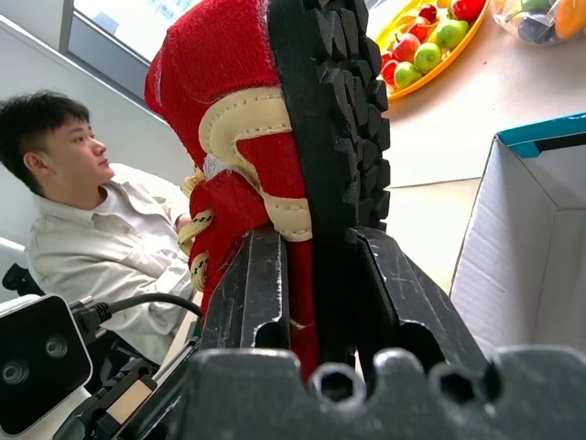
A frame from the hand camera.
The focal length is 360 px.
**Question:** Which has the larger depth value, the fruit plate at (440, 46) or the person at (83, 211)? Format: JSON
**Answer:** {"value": "person"}

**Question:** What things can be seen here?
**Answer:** Shoe, gripper, person, plate of fruit, open box, cable

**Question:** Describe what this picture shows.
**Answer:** A black gripper holds a red shoe with cream trim and a black sole, with a person in a light jacket on the left and a plate of fruit and an open box on the right.

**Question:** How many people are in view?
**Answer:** There is one person in view.

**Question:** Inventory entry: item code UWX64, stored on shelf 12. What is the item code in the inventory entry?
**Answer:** The item code is UWX64.

